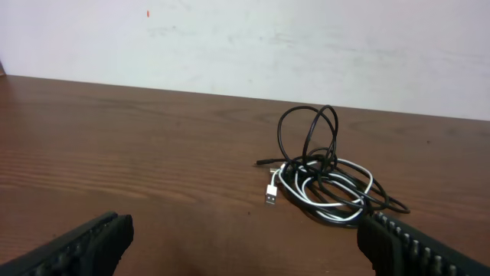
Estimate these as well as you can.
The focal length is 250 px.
Question: How far must I push the gripper forward so the fingertips line up with the small plug at (271, 192)? Measure in centimeters.
Answer: about 19.4 cm

Question: Tell me the sideways offset of the small plug at (271, 192) relative to the end effector. Measure in centimeters.
Answer: right 3.3 cm

